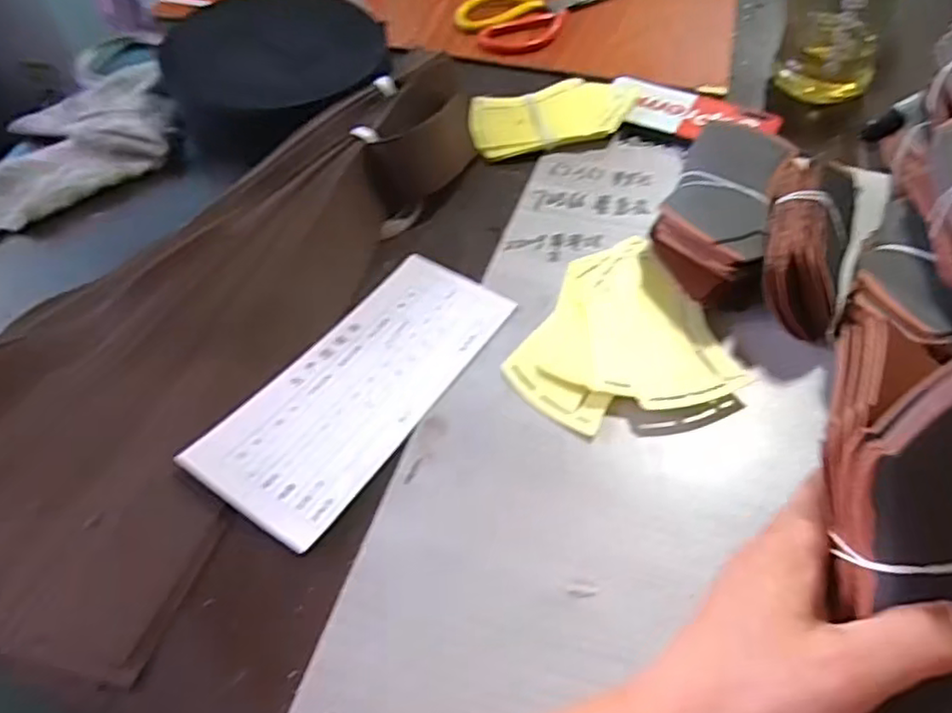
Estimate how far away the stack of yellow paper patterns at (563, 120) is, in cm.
59.8
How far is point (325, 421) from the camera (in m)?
0.419
